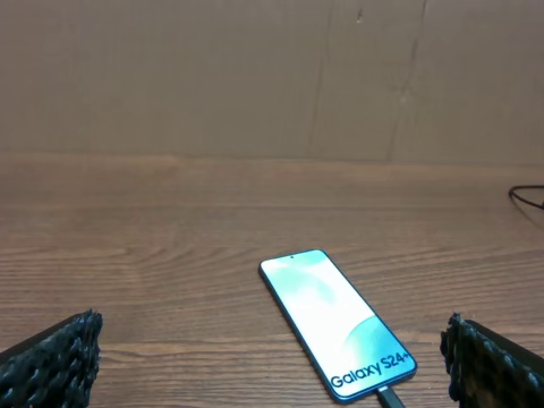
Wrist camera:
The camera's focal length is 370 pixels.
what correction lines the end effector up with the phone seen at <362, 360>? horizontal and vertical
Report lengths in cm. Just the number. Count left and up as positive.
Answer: -6.6, -15.7
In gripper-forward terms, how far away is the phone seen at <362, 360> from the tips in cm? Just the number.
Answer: 12.8
